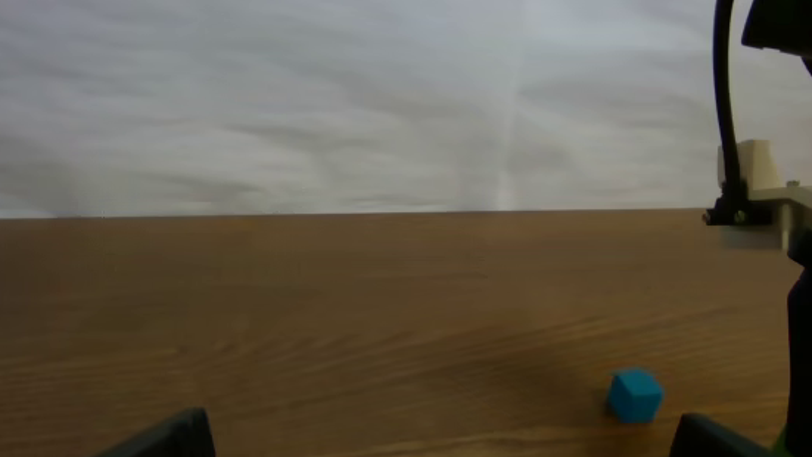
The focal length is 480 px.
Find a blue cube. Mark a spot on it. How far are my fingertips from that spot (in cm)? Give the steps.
Where the fingertips would meet: at (437, 441), depth: about 9.6 cm
Blue cube: at (634, 397), depth: about 33.7 cm
Forward = object depth - fingertip depth = 33.7 - 9.6 = 24.1 cm
Right of the fingertips: about 14.0 cm
Down from the fingertips: about 5.8 cm
Straight-line distance = sqrt(forward^2 + right^2 + down^2) = sqrt(24.1^2 + 14.0^2 + 5.8^2) = 28.5 cm
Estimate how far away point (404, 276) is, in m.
0.505
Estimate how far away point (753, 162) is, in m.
0.227
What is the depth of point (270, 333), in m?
0.404
